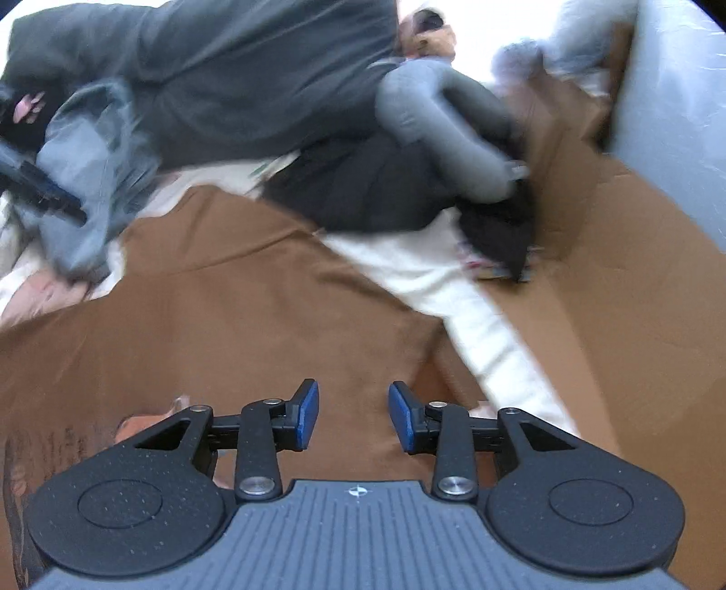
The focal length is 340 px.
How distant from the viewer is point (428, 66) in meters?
0.46

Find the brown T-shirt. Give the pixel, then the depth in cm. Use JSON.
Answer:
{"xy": [227, 327], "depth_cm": 30.1}

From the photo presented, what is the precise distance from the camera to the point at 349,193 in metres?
0.41

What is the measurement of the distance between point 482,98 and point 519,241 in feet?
0.96

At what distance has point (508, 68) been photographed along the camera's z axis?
1.507 ft

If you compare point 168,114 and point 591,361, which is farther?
point 168,114

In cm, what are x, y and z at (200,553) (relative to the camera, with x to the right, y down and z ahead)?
(-2.6, 3.9, 3.8)

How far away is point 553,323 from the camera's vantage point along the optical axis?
0.40 m

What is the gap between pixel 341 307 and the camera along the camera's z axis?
1.095 feet

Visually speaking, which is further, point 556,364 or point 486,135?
point 486,135

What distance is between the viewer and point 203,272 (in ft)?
1.13

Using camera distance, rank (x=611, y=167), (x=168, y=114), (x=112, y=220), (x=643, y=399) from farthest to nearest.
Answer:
(x=168, y=114)
(x=112, y=220)
(x=611, y=167)
(x=643, y=399)

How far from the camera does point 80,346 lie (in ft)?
0.81

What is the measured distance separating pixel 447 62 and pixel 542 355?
54.9 centimetres

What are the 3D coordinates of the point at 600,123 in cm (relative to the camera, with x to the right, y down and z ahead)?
(30.9, -24.2, 30.9)

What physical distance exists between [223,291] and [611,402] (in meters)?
0.43

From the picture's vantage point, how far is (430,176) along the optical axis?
39.9 centimetres

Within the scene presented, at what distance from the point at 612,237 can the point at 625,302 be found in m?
0.08
